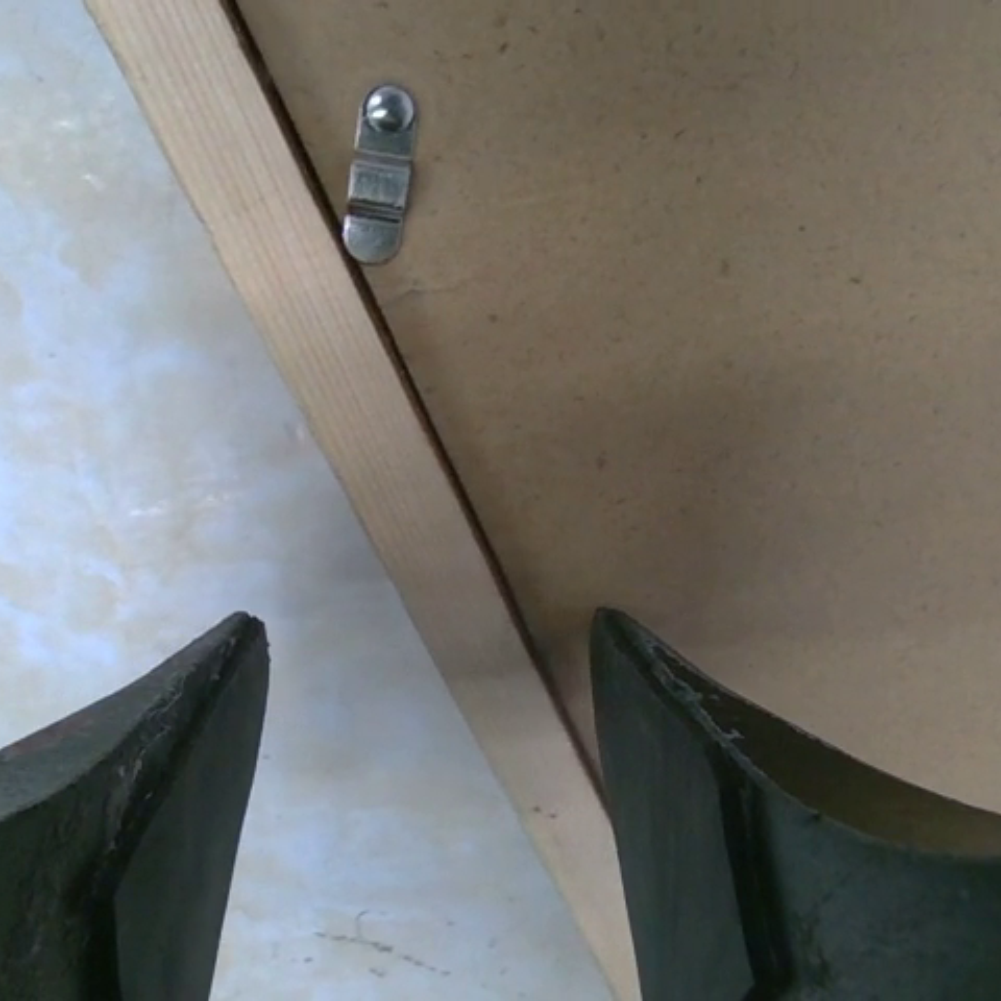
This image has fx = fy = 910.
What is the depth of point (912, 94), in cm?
12.3
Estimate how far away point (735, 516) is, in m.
0.149
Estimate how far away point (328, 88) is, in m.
0.122
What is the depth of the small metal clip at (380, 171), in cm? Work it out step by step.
True size ≈ 2.4 cm
Endpoints: (367, 264), (392, 86)
Size in the image = sqrt((392 - 367)^2 + (264 - 86)^2) = 180 px
Distance = focal length * true size / size in the image = 910 * 2.4 / 180 = 12.1 cm
